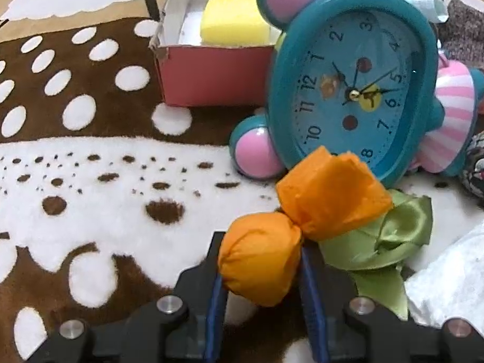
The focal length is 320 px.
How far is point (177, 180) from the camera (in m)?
0.169
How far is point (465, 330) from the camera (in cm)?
6.1
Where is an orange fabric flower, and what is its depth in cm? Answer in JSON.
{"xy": [256, 257], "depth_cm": 9.0}
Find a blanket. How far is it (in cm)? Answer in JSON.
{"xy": [9, 180], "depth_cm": 16.4}
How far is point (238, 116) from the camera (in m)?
0.206
